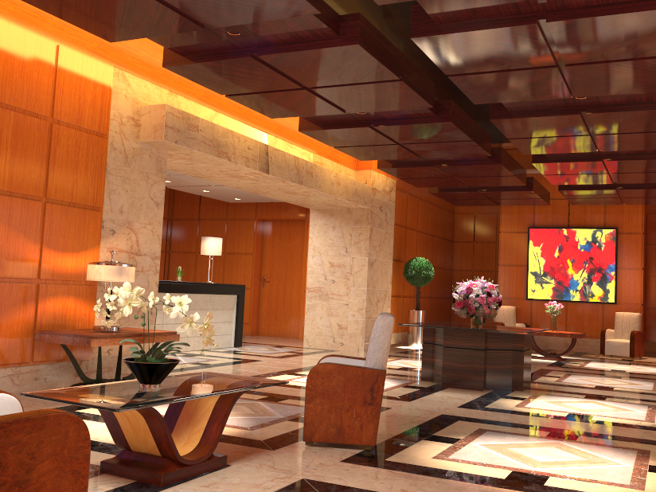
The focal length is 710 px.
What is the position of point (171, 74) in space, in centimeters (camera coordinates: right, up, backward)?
(-193, 212, -870)

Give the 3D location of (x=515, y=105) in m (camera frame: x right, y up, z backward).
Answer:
(2.19, 1.64, -8.20)

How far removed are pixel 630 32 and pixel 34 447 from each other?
5172mm

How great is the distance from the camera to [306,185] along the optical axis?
11.2m

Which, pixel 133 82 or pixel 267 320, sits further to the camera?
pixel 267 320

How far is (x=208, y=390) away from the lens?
419 centimetres

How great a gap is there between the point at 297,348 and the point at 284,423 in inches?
298

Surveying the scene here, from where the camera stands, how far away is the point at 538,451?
206 inches

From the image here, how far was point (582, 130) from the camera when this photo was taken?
8.85 metres

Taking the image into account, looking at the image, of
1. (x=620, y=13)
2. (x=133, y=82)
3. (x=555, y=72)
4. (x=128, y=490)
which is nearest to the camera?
(x=128, y=490)

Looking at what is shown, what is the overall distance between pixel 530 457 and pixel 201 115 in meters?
6.18

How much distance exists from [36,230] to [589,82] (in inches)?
220

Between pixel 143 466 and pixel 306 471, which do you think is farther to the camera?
pixel 306 471

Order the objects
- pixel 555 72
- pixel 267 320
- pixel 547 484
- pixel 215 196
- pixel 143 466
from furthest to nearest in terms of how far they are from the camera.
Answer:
pixel 267 320 → pixel 215 196 → pixel 555 72 → pixel 547 484 → pixel 143 466

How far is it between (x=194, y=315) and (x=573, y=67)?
430cm

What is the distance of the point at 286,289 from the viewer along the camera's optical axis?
16161mm

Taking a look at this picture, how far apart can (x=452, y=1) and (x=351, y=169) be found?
8264 millimetres

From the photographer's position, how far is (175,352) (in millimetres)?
11487

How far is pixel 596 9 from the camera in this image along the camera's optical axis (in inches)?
209

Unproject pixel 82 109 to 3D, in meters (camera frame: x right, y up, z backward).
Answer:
(-2.56, 1.43, -7.38)

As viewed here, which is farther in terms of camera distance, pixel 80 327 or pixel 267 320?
pixel 267 320

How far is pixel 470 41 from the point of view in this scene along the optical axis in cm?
594

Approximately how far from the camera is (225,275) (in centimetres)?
1649
